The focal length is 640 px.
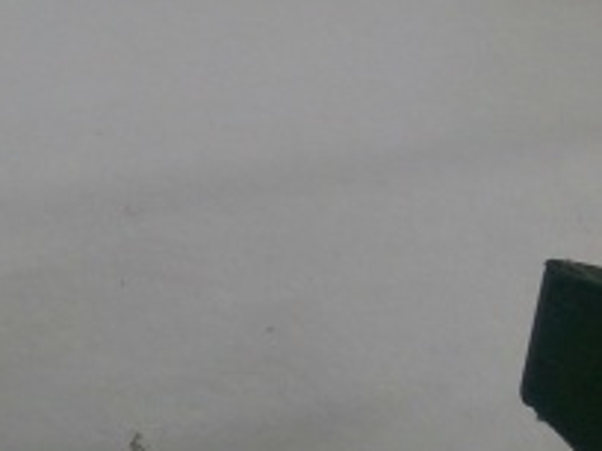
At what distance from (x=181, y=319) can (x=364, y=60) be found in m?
0.105

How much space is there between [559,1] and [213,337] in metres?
0.174

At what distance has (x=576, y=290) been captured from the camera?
92mm

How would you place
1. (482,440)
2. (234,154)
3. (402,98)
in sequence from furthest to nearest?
(402,98) > (234,154) > (482,440)

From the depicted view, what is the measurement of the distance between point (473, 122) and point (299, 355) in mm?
92

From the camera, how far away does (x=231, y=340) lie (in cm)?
13.7

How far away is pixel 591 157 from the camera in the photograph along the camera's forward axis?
0.631ft

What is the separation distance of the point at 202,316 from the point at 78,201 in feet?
0.143

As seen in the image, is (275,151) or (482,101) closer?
(275,151)

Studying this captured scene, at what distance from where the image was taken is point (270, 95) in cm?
18.7

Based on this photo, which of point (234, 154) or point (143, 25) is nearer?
point (234, 154)

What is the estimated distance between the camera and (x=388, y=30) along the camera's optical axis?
8.41 inches

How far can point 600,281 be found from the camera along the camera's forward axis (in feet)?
0.294

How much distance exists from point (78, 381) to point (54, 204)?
0.048 m

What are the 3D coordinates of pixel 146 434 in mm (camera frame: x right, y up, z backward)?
(-30, -41, -120)

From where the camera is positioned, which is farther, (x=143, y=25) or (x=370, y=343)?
(x=143, y=25)

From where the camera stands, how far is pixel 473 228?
0.169 metres

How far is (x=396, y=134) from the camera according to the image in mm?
186

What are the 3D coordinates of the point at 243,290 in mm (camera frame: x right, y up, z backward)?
(-13, -15, -145)

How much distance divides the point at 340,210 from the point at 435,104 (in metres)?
0.051

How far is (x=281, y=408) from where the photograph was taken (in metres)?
0.129

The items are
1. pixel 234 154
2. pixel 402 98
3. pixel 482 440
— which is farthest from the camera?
pixel 402 98

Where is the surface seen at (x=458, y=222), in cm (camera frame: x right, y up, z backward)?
(3.8, 0.0, -16.9)
